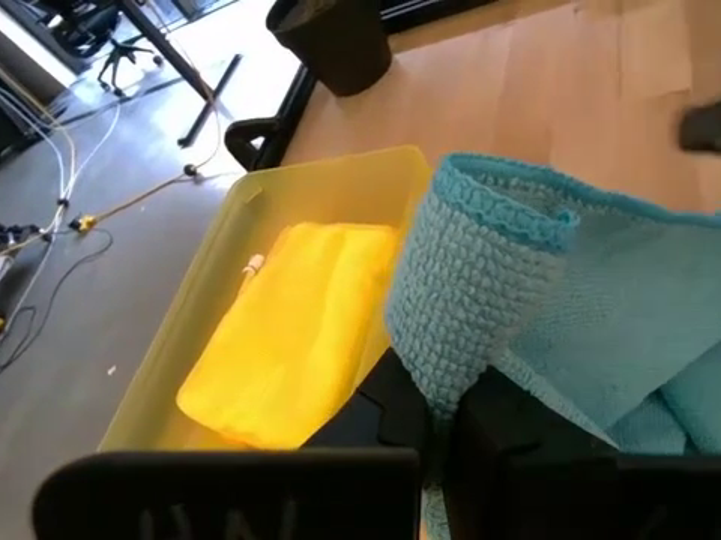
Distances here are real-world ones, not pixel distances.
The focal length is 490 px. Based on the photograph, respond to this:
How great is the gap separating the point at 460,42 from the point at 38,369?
8.356 ft

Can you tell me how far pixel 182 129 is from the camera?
9.836 ft

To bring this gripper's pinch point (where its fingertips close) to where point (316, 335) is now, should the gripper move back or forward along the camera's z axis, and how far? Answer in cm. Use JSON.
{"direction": "forward", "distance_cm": 19.5}

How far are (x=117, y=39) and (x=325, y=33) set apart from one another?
406.8 cm

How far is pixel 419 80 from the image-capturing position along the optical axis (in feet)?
1.625

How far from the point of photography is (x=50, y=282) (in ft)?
9.049

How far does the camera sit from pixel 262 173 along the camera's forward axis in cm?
43.0

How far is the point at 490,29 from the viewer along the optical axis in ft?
1.579

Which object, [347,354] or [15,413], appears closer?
[347,354]

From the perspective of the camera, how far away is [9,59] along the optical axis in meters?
3.703

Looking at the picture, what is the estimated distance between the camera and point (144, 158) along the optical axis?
3.047 meters

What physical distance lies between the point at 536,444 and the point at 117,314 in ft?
8.088

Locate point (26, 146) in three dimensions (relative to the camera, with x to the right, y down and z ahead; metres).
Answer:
(-2.754, -1.022, 4.113)

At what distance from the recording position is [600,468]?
3.6 cm

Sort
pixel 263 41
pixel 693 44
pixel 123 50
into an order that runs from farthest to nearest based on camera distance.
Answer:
pixel 123 50, pixel 263 41, pixel 693 44

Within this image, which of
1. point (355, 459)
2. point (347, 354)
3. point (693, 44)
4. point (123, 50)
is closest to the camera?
point (355, 459)

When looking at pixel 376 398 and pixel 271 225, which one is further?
pixel 271 225

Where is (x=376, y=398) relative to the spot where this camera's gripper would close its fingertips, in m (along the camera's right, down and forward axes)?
(-0.013, -0.001, -0.036)

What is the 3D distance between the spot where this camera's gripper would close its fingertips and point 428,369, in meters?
0.027

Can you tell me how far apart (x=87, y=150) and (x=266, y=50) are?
1.600m

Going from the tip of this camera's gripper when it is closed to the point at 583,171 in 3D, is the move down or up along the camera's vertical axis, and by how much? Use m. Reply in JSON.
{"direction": "up", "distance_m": 0.090}

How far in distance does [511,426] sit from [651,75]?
38.6 centimetres

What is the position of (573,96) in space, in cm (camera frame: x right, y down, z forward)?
(16.9, -13.8, 37.8)

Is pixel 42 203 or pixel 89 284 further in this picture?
pixel 42 203

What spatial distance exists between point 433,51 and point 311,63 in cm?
12.9

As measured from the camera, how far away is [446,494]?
0.085m

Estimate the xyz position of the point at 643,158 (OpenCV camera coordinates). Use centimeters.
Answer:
(19.0, -7.5, 31.7)
